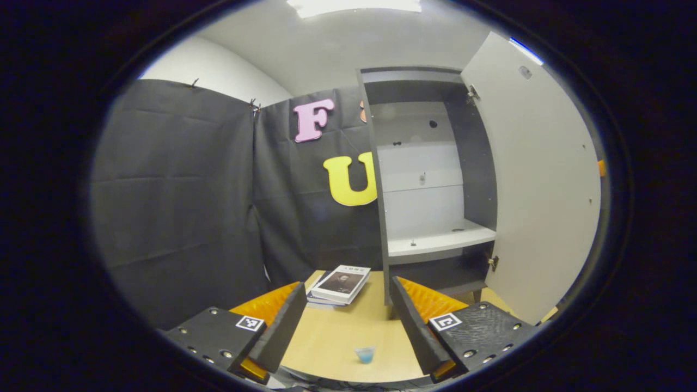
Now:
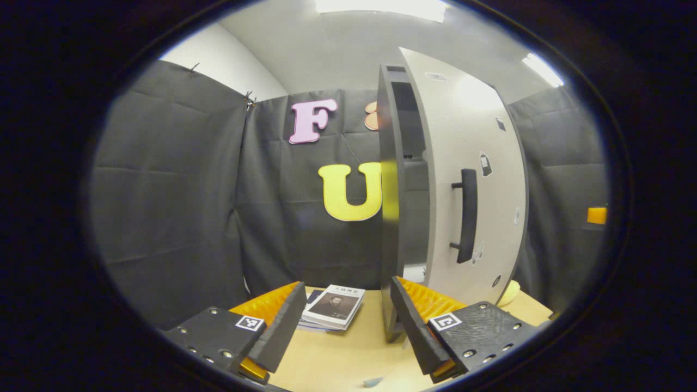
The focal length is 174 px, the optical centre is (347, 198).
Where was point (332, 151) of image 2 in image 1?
[334, 145]
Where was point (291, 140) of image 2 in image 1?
[296, 139]
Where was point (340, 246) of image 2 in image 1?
[348, 230]
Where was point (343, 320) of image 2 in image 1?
[347, 294]
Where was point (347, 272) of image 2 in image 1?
[356, 253]
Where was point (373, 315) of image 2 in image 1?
[376, 294]
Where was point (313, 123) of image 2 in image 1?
[315, 122]
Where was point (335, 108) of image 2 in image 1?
[332, 107]
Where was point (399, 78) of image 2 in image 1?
[374, 78]
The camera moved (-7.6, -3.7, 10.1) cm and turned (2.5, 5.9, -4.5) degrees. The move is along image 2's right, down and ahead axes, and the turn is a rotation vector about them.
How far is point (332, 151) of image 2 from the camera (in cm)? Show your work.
Same point in image 1: (334, 145)
Lens distortion: too large to triangulate
Depth by eye ≈ 90.1 cm
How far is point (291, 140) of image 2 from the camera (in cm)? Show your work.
Same point in image 1: (296, 139)
Lens distortion: too large to triangulate
Depth by eye ≈ 91.0 cm
